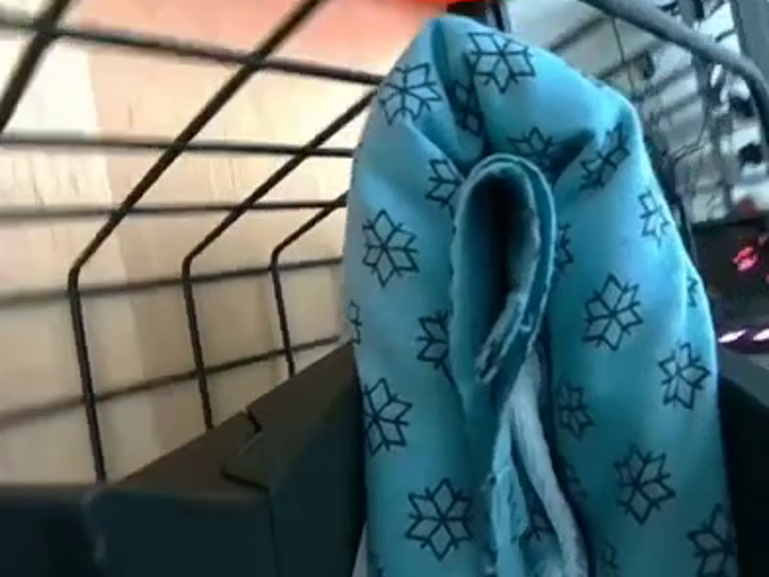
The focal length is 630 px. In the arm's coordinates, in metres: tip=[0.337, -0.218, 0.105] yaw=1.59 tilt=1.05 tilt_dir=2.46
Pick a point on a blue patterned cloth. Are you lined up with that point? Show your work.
Blue patterned cloth: at (515, 286)
Going straight down, the gripper lands at: (216, 404)
Gap right in the picture: about -0.025 m (as if seen from straight overhead; perspective puts the point's pixel right of the landing spot)
Gap up in the picture: about 0.002 m
Picture right, in the arm's axes = (cos(yaw), sin(yaw)) = (cos(1.59), sin(1.59)) = (-0.019, 1.000)
Picture up, in the arm's axes = (-sin(yaw), cos(yaw)) = (-1.000, -0.019)
Move = gap right * picture right + gap up * picture up = -0.025 * (-0.019, 1.000) + 0.002 * (-1.000, -0.019) = (-0.002, -0.025) m
Target = tip + move = (0.337, -0.218) + (-0.002, -0.025) = (0.335, -0.243) m
Length of the move = sqrt((-0.002)^2 + (-0.025)^2) = 0.025 m
Lined up (within 0.02 m)? 0.025 >= 0.02, so no
